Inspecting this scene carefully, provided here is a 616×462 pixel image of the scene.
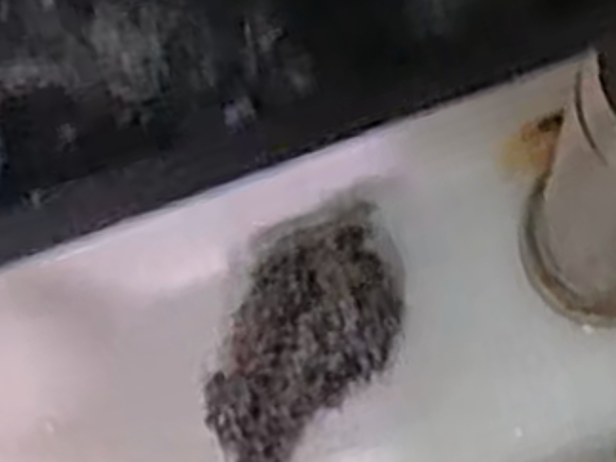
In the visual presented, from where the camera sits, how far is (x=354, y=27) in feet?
0.46

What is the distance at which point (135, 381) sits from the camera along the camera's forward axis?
447 mm

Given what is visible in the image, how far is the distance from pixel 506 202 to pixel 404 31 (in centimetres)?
31.1

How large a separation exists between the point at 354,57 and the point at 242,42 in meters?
0.01

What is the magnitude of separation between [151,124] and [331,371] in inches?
11.22

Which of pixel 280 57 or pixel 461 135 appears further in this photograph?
pixel 461 135

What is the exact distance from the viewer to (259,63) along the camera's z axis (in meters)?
0.14

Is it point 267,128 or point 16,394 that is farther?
point 16,394

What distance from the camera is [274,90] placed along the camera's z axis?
5.51 inches

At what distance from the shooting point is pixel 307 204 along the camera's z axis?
0.45 meters

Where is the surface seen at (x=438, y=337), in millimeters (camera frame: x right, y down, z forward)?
(42, 35, 450)

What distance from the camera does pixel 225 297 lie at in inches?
17.74

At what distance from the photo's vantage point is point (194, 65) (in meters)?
0.14

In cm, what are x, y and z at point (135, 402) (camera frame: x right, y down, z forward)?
(-5.4, 5.4, 44.8)

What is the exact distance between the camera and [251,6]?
0.14m

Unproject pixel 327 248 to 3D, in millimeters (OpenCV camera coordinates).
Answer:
(6, 5, 425)

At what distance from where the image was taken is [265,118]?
140 mm

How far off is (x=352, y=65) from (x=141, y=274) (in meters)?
0.31

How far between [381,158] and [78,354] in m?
0.11

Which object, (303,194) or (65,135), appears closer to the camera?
(65,135)

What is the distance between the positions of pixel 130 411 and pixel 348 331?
0.08 m
